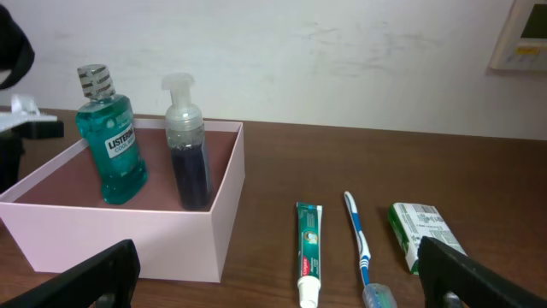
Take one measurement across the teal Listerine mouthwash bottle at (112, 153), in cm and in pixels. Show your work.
Actual size ≈ 17.6 cm
Endpoints: (91, 65), (124, 201)
Apparent size = √((124 − 91)² + (201 − 65)²) = 140 px
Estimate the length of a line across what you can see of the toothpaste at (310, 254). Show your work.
Actual size ≈ 2.2 cm
Endpoints: (298, 254), (320, 254)
Apparent size = 320 − 298 = 22 px
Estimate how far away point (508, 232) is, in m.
0.345
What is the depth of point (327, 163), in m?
0.483
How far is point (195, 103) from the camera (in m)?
0.638
